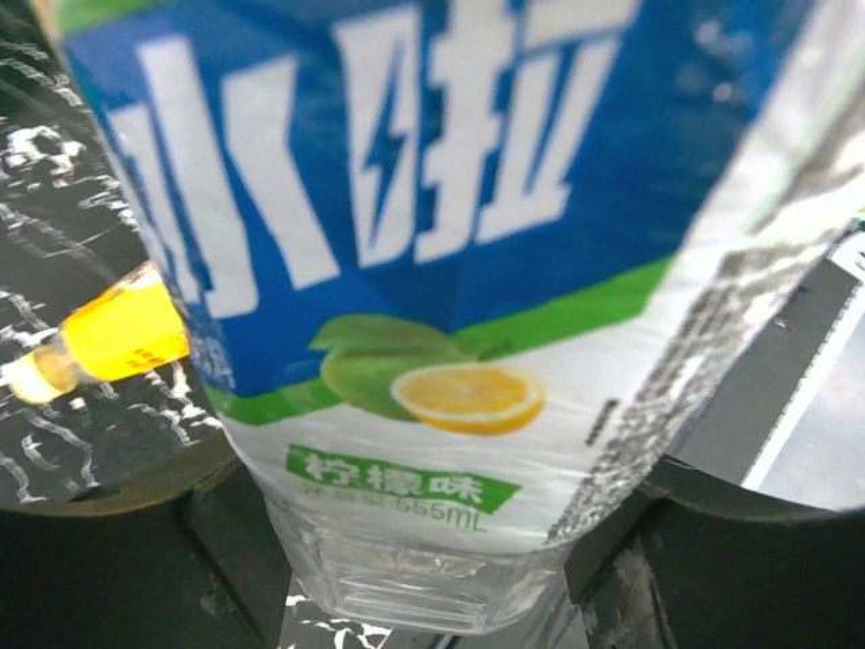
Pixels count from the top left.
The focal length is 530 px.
side shift to align with the bottle at pixel 127,331 = 172 mm left
fingertips to the bottle at pixel 127,331 along approach axis = 108 mm
